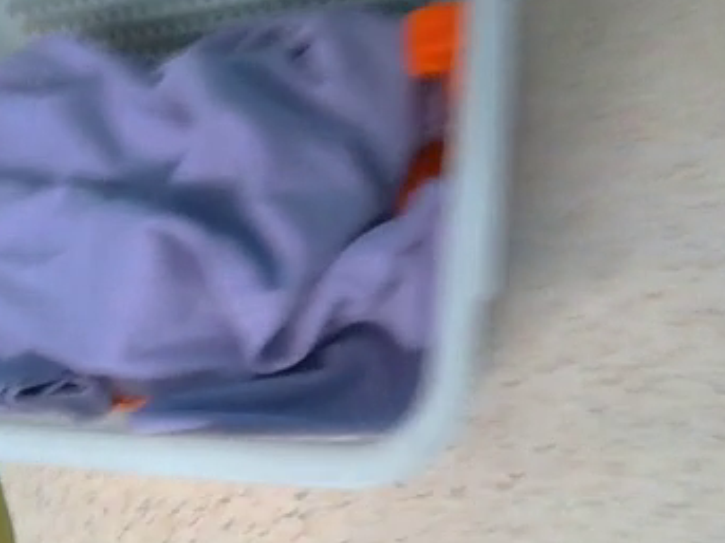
Q1. If this photo were flipped left-to-right, on which side would the basket at (x=482, y=161) appear, left or right?
A1. left

Q2. Which border of the image, right or left, is nearer to the purple shirt at (x=187, y=212)?
A2. left

